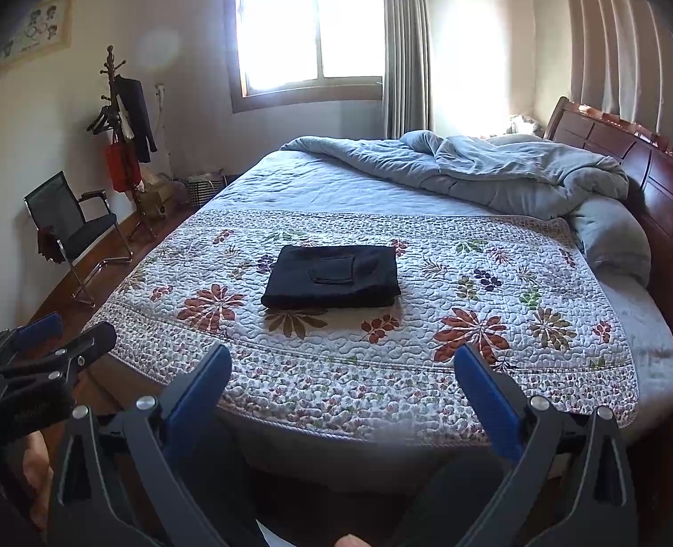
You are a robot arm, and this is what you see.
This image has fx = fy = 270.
Q1. Depth estimate for pixel <277, 107>, please. Use centimetres.
A1. 203.9 cm

Q2. What depth would a depth sensor at the camera report for pixel <504, 361> (centimetres)?
A2. 45.4 cm

Q3. What's the range from the camera to pixel <491, 92> (centimetres)?
A3. 157.3 cm

Q4. Figure out whether pixel <338, 196> or pixel <552, 325> is nearer the camera.
A4. pixel <552, 325>

Q5. Work out how far pixel <338, 196> is from pixel <552, 325>. Use centimetres.
A5. 96.0 cm

Q6. Which is closer to the camera if you compare pixel <340, 242> and pixel <161, 363>?
A6. pixel <161, 363>

